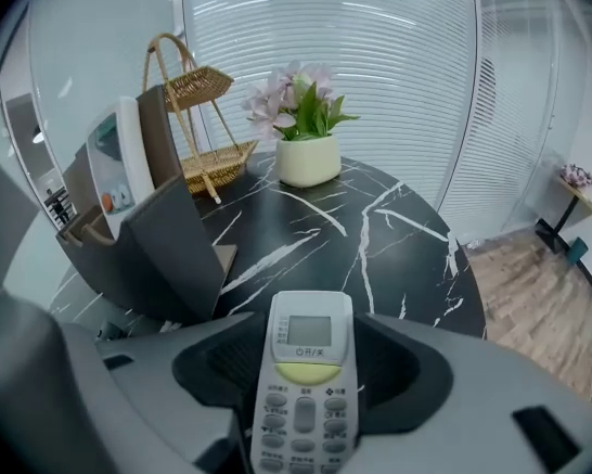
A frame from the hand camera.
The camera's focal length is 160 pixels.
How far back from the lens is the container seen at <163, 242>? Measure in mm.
85 mm
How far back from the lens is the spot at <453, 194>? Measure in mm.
666 mm
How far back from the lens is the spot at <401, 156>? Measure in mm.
546 mm
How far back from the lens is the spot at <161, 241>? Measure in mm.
83 mm
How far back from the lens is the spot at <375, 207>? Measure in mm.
211 mm
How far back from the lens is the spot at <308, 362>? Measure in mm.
76 mm
